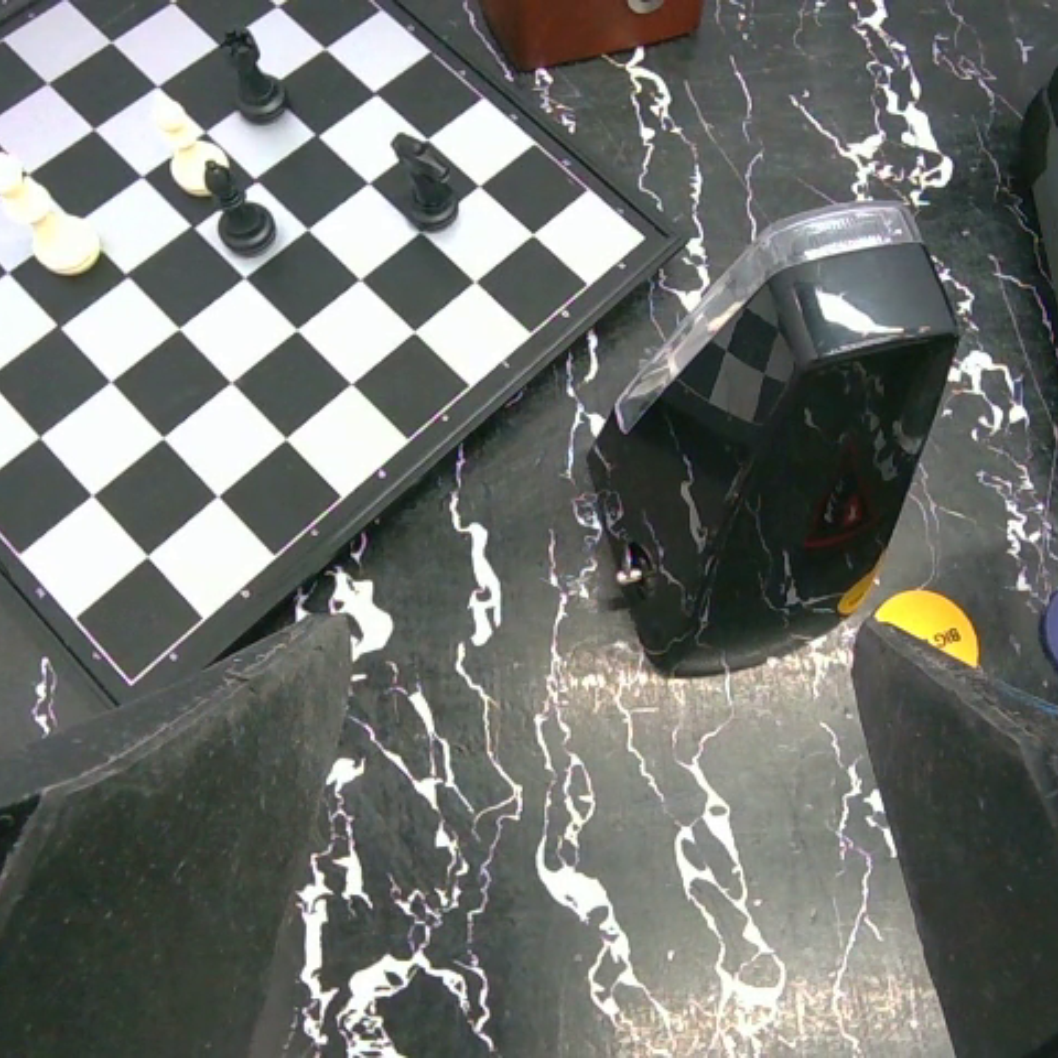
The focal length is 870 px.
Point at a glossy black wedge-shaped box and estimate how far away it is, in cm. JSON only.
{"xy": [794, 441], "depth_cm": 21.1}
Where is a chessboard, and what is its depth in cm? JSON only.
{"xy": [188, 331], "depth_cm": 36.7}
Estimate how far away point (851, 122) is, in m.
0.441
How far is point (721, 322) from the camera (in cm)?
22.0
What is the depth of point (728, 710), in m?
0.358
